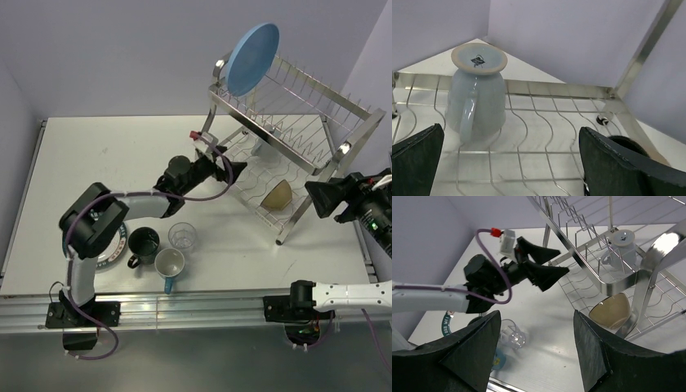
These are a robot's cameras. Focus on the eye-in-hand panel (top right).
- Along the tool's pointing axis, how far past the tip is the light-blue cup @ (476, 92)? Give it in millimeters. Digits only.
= 107
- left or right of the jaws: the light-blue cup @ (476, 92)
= left
